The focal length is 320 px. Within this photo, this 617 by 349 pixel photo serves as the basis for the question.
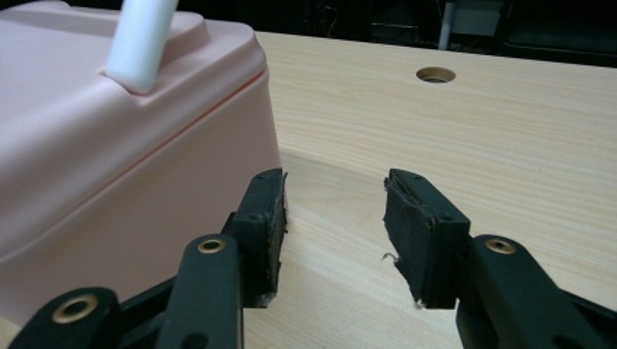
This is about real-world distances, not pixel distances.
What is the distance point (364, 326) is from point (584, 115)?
1.057ft

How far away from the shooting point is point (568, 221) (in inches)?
9.04

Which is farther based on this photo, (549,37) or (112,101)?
(549,37)

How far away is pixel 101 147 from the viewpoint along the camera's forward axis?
4.18 inches

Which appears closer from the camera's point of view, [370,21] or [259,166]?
[259,166]

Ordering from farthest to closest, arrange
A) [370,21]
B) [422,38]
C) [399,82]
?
[422,38] > [370,21] > [399,82]

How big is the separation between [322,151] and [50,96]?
0.235m

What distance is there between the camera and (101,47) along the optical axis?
13.7 centimetres

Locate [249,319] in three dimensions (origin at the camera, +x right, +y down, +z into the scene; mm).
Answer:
(-37, 91, 198)

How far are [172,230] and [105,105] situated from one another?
6.0cm

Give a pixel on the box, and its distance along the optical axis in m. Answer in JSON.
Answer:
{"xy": [109, 146], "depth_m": 0.108}

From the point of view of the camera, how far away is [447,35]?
59.55 inches

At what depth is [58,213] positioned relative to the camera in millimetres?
100

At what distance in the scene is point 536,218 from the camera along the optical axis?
23.4cm

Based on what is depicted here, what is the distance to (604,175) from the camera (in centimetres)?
25.9

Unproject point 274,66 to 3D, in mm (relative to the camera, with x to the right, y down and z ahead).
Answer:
(-52, -166, 485)

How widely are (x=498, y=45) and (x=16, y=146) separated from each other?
1265mm

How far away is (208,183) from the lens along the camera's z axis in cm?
15.3
